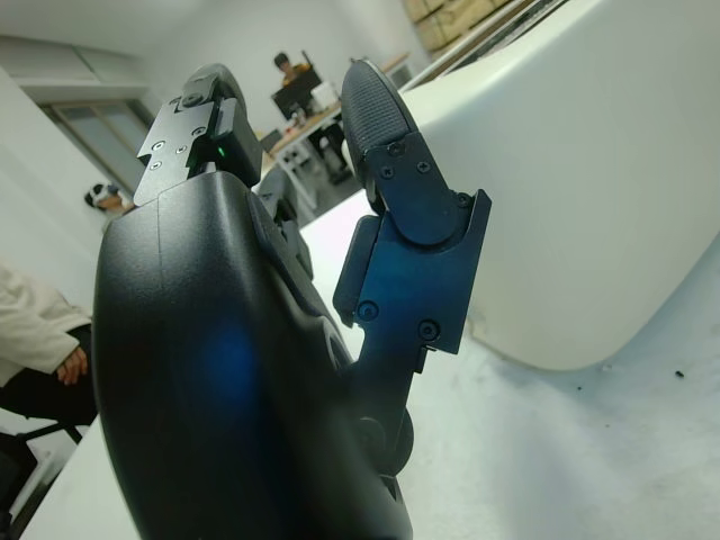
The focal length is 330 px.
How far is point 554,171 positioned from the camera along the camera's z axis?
115 mm

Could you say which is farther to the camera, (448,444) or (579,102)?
(448,444)

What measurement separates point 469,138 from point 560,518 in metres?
0.142

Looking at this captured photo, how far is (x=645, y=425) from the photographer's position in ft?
0.419

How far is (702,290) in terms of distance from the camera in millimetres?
150

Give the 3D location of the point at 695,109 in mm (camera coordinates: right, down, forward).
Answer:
(135, -59, 126)

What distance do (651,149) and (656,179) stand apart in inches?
0.52

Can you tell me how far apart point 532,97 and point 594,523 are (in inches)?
5.82

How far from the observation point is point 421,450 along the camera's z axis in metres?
0.177

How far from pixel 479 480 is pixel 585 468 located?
4.3cm

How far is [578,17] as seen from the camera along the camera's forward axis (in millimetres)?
101

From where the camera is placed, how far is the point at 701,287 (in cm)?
15.1

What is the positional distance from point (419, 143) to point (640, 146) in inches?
3.80

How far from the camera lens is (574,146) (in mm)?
114

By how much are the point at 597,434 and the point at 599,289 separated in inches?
2.33

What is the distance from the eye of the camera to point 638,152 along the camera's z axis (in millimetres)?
123

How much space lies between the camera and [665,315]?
15.3 centimetres

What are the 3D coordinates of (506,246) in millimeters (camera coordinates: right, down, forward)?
(59, -5, 127)

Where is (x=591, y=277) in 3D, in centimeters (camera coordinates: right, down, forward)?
(9.6, 0.7, 13.4)

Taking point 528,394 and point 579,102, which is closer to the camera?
point 579,102
